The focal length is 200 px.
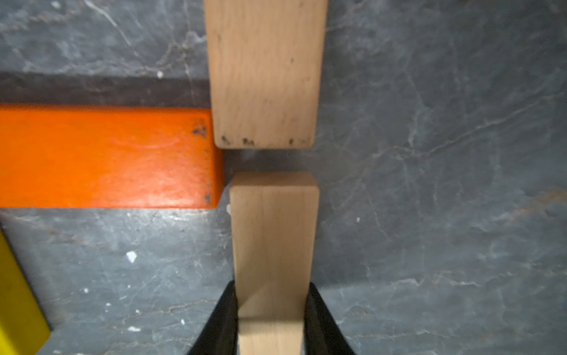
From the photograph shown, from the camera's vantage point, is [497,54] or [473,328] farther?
[473,328]

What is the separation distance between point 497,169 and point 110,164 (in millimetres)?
142

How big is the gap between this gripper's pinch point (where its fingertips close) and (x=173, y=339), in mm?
68

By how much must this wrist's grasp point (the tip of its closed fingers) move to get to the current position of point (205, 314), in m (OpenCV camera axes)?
(-0.036, 0.017, 0.010)

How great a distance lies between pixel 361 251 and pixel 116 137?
0.103m

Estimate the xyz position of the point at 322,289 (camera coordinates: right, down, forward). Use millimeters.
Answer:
(25, 53, 101)

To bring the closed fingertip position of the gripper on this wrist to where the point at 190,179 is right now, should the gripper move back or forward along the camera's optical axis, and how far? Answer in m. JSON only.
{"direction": "back", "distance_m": 0.033}

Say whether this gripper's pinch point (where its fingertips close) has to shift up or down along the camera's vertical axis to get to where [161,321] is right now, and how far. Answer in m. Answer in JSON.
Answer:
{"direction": "down", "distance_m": 0.020}

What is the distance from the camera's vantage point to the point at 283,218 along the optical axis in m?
0.068

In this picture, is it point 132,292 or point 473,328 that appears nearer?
point 132,292

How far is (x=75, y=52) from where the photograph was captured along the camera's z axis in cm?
6.1

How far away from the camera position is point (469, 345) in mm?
124

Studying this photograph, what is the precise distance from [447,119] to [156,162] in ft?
0.332

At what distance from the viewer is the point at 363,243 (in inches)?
3.60

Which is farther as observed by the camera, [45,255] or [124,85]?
[45,255]

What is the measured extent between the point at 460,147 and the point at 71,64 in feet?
0.452

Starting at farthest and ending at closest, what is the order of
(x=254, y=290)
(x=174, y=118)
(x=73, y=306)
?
(x=73, y=306), (x=254, y=290), (x=174, y=118)

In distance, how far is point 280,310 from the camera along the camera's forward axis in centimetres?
8.3

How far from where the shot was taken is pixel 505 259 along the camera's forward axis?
0.099 meters

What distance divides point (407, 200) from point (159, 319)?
0.438 ft

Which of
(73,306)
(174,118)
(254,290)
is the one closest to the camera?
(174,118)

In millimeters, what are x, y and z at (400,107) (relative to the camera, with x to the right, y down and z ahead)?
(45, -23, 70)

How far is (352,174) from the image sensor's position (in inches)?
3.09

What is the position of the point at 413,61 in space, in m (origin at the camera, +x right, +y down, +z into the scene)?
(0.046, -0.036, 0.065)

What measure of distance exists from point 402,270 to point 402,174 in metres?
0.050

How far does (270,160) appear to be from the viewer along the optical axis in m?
0.075

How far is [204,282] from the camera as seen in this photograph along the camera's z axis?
0.316 ft
